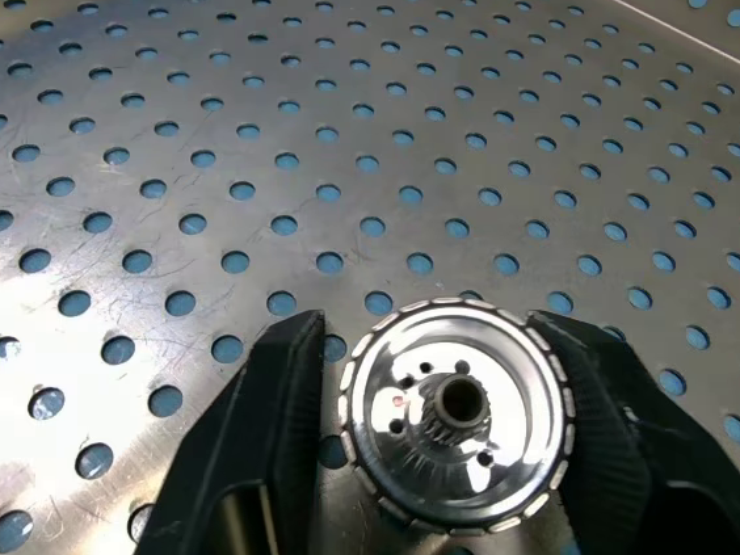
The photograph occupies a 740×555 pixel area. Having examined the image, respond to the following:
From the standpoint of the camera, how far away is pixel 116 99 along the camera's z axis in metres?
0.142

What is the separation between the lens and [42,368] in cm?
10.1

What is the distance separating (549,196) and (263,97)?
8.7cm

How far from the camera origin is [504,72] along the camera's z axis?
171 mm

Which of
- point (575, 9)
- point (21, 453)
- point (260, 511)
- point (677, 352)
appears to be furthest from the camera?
point (575, 9)

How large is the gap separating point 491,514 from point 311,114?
114 millimetres

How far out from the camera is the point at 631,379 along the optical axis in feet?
0.254

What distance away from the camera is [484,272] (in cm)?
12.7

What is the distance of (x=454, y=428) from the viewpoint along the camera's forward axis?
0.268 feet

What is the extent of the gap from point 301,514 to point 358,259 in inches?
2.39

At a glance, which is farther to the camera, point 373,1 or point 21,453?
point 373,1

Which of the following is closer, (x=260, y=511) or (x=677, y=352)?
(x=260, y=511)

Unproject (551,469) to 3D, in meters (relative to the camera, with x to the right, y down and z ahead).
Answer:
(0.029, 0.030, 0.081)

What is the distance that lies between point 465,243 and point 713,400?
67 millimetres

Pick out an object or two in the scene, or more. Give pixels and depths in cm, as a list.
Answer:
- metal roller (457, 415): 8.7 cm

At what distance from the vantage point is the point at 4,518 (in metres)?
0.087

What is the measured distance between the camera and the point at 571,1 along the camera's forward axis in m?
0.201

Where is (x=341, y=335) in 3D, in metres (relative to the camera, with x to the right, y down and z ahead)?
(-0.006, 0.013, 0.114)
